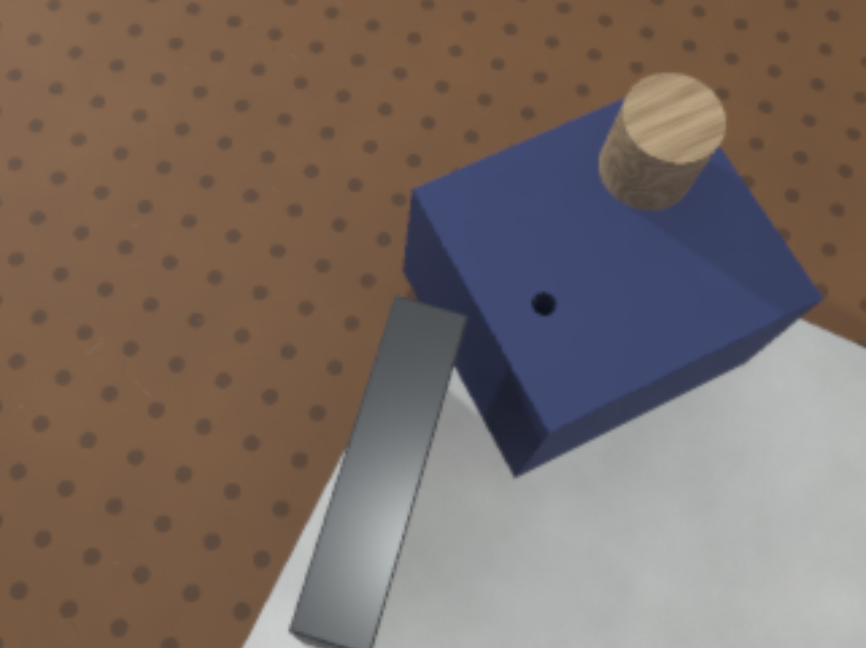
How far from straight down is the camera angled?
21 deg.
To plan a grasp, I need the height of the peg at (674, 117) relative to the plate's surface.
31 millimetres.
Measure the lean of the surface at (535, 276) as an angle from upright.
90 deg.
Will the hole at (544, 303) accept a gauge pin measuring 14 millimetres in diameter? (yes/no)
No.
